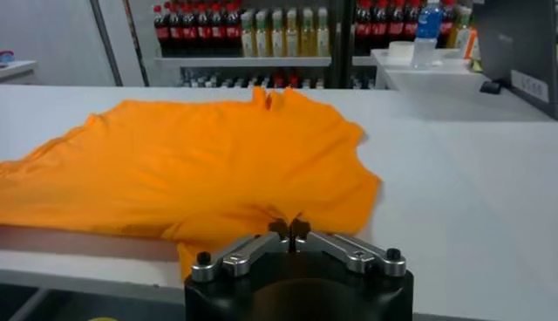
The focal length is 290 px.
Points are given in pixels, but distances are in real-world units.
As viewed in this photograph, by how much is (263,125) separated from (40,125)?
0.471 metres

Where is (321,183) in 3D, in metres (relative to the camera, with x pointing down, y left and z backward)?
(0.026, -0.052, -0.383)

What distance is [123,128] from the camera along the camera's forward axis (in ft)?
1.796

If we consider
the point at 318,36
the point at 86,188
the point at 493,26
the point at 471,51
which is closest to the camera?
the point at 86,188

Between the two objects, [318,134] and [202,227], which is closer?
[202,227]

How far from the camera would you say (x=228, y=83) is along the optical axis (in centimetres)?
157.1

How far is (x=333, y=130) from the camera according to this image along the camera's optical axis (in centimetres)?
51.1

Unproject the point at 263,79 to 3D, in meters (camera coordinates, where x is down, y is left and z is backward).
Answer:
(-0.458, 0.101, -1.580)

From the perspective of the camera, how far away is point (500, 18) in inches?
24.91

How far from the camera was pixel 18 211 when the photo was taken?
34.6 cm

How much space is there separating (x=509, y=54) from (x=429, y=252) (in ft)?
1.963

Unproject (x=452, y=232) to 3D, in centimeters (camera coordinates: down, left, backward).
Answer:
(7.4, -18.5, -31.0)

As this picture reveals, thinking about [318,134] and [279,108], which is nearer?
[318,134]

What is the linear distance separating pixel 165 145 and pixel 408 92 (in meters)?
0.574

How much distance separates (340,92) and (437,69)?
404mm

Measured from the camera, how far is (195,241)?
291 mm

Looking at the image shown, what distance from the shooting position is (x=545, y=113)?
0.571m

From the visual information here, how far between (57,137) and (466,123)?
76.8 centimetres

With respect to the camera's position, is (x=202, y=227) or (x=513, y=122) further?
(x=513, y=122)

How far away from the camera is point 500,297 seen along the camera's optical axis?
0.245 meters

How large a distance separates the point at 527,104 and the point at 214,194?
0.689 meters

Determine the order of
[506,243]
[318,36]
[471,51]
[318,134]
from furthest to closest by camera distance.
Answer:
[318,36], [471,51], [318,134], [506,243]

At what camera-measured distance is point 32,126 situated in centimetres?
58.6
